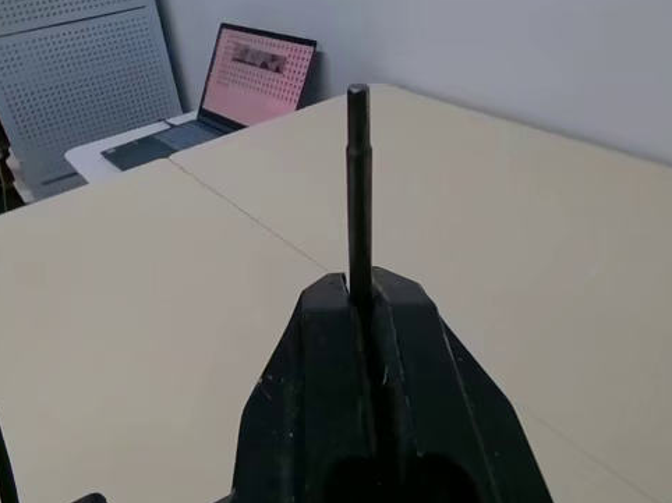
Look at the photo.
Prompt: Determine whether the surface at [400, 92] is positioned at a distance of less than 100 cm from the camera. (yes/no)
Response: Yes.

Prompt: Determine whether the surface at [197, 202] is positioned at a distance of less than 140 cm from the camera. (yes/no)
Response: Yes.

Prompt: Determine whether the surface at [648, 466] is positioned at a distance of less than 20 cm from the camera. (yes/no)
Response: No.

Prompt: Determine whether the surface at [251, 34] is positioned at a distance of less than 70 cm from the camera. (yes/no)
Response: No.

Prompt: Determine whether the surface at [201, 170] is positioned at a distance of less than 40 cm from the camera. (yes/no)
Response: No.

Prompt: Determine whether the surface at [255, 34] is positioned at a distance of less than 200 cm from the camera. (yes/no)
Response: Yes.

